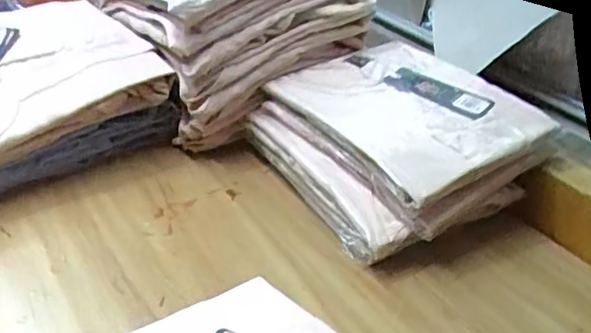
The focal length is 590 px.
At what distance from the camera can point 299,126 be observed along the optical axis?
65.4 centimetres

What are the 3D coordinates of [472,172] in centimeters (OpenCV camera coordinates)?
(16.8, 0.6, 56.4)

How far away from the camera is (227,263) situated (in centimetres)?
54.5

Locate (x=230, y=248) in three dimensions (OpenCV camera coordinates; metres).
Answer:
(-0.062, 0.077, 0.561)

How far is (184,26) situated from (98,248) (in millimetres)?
252

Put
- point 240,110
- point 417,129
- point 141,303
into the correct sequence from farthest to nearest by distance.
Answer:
point 240,110 → point 417,129 → point 141,303

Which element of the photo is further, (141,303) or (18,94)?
(18,94)

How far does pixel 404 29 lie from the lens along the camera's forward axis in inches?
31.71

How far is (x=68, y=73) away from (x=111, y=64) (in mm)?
47

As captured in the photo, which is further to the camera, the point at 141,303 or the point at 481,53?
the point at 481,53

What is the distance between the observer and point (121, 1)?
73.4cm

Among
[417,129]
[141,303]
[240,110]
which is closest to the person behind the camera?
[141,303]

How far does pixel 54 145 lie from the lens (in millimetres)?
599

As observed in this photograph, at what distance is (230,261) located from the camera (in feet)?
1.800

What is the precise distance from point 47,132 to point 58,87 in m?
0.059

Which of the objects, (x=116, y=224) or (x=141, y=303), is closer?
(x=141, y=303)

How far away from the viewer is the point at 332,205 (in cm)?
60.3

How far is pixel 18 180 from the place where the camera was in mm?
604

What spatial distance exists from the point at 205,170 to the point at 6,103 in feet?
0.707

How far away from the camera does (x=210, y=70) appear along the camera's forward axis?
0.631 m

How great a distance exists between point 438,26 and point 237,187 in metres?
0.355

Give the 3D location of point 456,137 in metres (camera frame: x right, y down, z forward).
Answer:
(0.163, -0.029, 0.598)

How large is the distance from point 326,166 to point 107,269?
0.237 m
